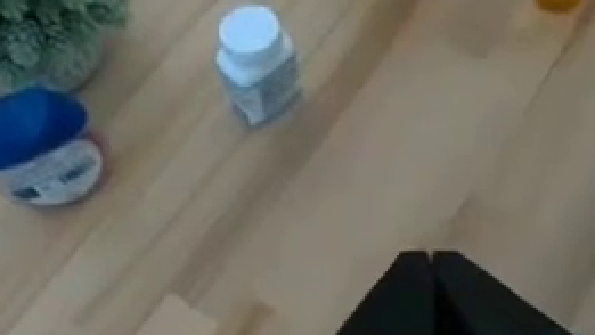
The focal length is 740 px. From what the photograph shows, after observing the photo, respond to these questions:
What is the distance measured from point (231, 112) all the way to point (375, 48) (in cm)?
12.1

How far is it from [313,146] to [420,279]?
17.43 inches

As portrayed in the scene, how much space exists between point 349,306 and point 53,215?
0.216m

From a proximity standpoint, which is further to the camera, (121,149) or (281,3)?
(281,3)

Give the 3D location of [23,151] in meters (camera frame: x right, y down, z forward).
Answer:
(-0.164, -0.010, 0.464)

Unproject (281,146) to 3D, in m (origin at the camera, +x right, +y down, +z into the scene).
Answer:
(-0.010, -0.015, 0.537)

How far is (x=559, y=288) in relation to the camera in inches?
18.47

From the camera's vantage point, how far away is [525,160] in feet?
1.683

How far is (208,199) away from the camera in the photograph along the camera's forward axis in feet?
1.714

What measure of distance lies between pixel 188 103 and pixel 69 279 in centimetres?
15.1

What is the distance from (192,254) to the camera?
505 millimetres

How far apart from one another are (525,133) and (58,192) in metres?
0.326

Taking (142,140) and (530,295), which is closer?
(530,295)

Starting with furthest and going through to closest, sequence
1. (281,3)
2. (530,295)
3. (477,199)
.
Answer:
(281,3) → (477,199) → (530,295)

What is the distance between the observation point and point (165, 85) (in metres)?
0.570

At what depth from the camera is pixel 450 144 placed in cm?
52.5

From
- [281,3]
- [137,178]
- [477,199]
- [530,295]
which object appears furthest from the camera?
[281,3]

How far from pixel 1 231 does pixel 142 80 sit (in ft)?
0.482

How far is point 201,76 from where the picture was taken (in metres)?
0.571

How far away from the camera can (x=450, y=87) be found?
54.6 centimetres

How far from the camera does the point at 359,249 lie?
1.626 feet

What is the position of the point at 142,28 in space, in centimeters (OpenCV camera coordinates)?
(-12.1, -11.0, 59.8)
